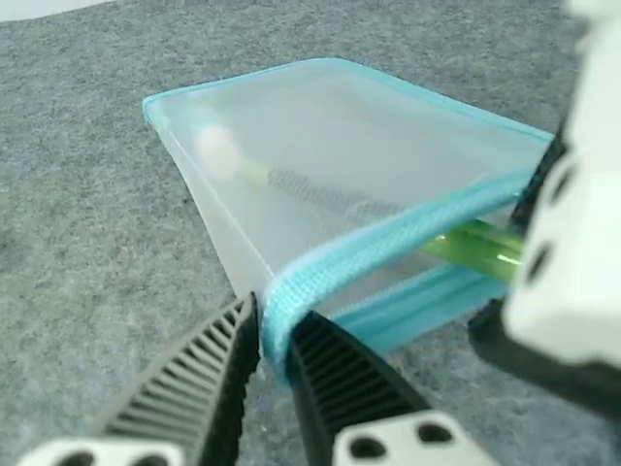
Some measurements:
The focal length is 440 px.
Comparing the point at (x=177, y=337) with the translucent pouch at (x=320, y=156), the object at greater depth is the translucent pouch at (x=320, y=156).
The depth of the point at (x=235, y=376) is 9.9 cm.
The point at (x=256, y=117) sits 24.8 cm from the camera.
The camera sees the point at (x=328, y=70) at a depth of 28.6 cm.
From where the picture was taken, the point at (x=384, y=397) is about 9.0 cm away.
The distance from the camera to the point at (x=382, y=369) comes out to 9.8 cm.
In the real scene, the point at (x=328, y=70) and the point at (x=382, y=369) are separated by 23.3 cm, point to point.
